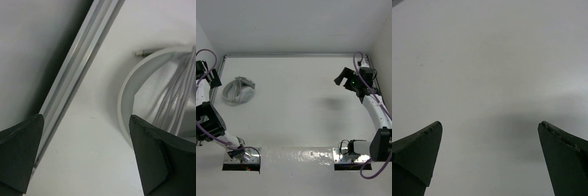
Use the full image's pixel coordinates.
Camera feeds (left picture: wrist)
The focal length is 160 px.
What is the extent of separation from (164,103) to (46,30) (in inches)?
9.64

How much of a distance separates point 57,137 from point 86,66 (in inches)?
6.02

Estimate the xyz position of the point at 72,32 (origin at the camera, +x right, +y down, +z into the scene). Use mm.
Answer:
(-55, -140, 343)

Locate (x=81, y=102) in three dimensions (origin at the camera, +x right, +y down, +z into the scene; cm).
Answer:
(-3.2, 0.9, 30.5)

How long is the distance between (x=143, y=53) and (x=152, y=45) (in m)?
0.02

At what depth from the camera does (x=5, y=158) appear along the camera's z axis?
0.278ft

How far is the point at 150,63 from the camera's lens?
0.27 m

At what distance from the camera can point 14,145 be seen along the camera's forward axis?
9.5cm

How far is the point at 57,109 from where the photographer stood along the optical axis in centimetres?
32.4

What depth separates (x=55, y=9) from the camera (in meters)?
0.27

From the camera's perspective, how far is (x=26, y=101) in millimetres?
340

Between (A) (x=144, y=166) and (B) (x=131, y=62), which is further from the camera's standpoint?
(B) (x=131, y=62)

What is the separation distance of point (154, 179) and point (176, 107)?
0.19 meters

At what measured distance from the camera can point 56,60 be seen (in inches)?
13.87

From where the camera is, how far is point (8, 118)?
313 millimetres

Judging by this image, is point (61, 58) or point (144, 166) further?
point (61, 58)

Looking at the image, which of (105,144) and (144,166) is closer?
(144,166)
